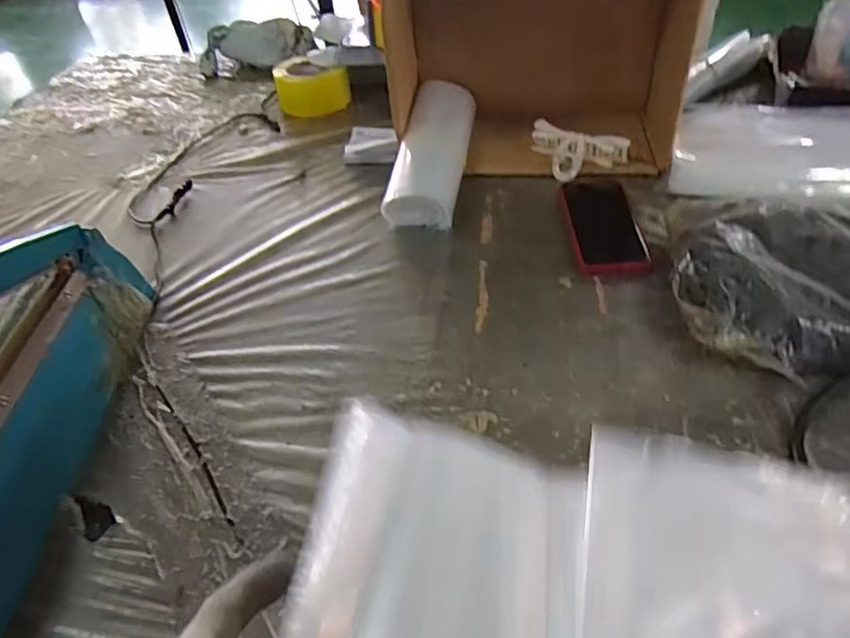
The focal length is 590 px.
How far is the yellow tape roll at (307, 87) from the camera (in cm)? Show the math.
Edges: (274, 87), (350, 87)
Physical size across the view ≈ 12.9 cm
Size in the image = 350 - 274 = 76 px
Distance from the camera = focal length * physical size / size in the image = 590 * 12.9 / 76 = 100.1 cm
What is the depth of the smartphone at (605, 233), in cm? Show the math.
Edges: (592, 180), (616, 274)
Physical size across the view ≈ 11.3 cm
Size in the image = sqrt((616 - 592)^2 + (274 - 180)^2) = 97 px
Distance from the camera = focal length * physical size / size in the image = 590 * 11.3 / 97 = 68.7 cm
